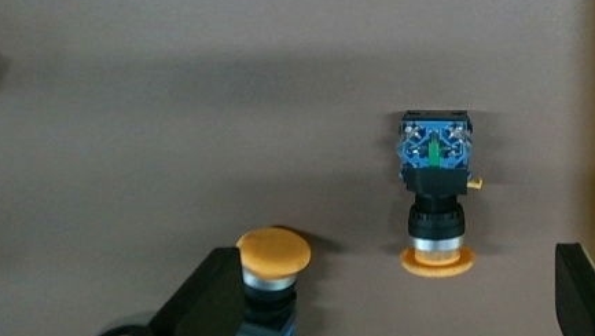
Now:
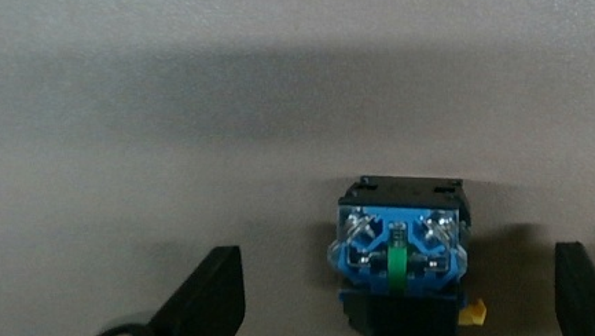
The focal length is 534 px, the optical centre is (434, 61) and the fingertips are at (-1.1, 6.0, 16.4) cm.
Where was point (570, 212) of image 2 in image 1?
[528, 127]
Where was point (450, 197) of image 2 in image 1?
[461, 117]
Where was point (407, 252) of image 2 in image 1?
[439, 145]
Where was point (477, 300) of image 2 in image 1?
[477, 176]
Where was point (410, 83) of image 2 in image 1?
[435, 55]
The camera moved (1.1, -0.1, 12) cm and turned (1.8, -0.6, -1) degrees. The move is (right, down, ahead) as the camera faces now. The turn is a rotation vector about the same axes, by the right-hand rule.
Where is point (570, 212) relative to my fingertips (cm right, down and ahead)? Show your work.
Match in image 1: (528, 127)
Lens distortion: small
Corrected for the turn = (528, 127) rotated by (-1.8, 0.6, 1) degrees = (533, 146)
Disparity in y = 146 - 212 = -66 px
Pixels from centre = 146 - 61 = 85 px
Depth = (focal length * move down - pixels from centre * move ahead) / disparity = (534 * (-0.1) - 85 * 12) / (-66) = (-53.4 - 1020) / (-66) = -1073.4 / (-66) = 16.3 cm
Right of the camera = (x - centre x) * depth / focal length = (570 - 434) * 16.3 / 534 = 4.2 cm
Down from the camera = (y - centre y) * depth / focal length = (212 - 61) * 16.3 / 534 = 4.6 cm
From the fingertips = (right, down, depth) - fingertips = (4.2, 4.6, 16.3) - (-1.1, 6.0, 16.4) = (5.3, -1.4, -0.1) cm
Would closing now pinch that exact spot? no
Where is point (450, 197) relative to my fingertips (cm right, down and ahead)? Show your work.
Match in image 1: (461, 117)
Lens distortion: small
Corrected for the turn = (461, 117) rotated by (-1.8, 0.6, 1) degrees = (466, 135)
Disparity in y = 135 - 197 = -62 px
Pixels from centre = 135 - 61 = 74 px
Depth = (focal length * move down - pixels from centre * move ahead) / disparity = (534 * (-0.1) - 74 * 12) / (-62) = (-53.4 - 888) / (-62) = -941.4 / (-62) = 15.2 cm
Right of the camera = (x - centre x) * depth / focal length = (450 - 434) * 15.2 / 534 = 0.5 cm
Down from the camera = (y - centre y) * depth / focal length = (197 - 61) * 15.2 / 534 = 3.9 cm
From the fingertips = (right, down, depth) - fingertips = (0.5, 3.9, 15.2) - (-1.1, 6.0, 16.4) = (1.6, -2.1, -1.2) cm
Would closing now pinch that exact spot? no
